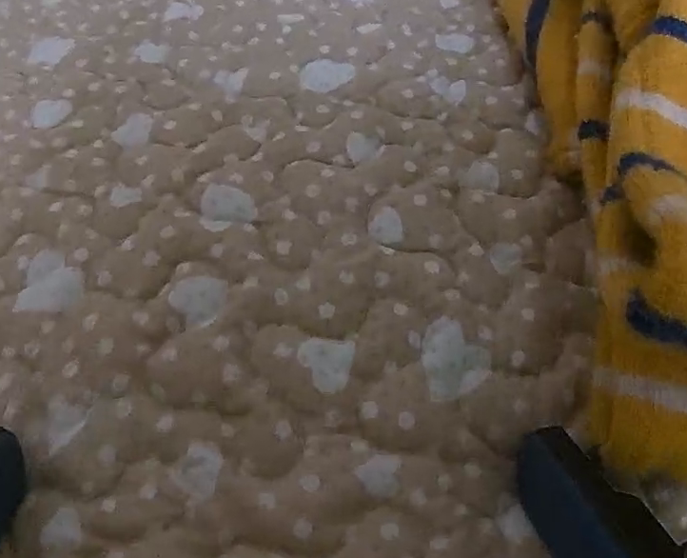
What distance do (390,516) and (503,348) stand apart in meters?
0.04

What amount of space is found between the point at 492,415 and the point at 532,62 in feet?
0.37

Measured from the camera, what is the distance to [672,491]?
0.10 meters

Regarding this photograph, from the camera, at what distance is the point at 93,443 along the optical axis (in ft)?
0.35

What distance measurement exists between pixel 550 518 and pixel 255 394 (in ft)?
0.20

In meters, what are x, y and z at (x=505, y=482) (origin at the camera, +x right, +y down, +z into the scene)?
(0.033, 0.040, 0.108)

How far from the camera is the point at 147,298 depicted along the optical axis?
0.413 feet

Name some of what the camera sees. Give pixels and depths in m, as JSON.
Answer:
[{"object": "beige quilted bed", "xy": [181, 193], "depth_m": 0.143}]

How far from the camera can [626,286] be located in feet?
0.32

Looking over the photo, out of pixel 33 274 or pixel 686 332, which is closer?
pixel 686 332

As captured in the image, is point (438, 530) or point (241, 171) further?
point (241, 171)

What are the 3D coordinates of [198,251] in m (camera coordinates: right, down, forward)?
(-0.034, -0.006, 0.133)

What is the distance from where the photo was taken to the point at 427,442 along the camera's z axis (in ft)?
0.37

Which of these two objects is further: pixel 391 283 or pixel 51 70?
pixel 51 70

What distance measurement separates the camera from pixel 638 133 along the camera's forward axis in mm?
104

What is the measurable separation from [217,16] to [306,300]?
119 millimetres

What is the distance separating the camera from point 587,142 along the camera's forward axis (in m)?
0.14

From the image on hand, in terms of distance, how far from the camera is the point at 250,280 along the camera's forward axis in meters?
0.13
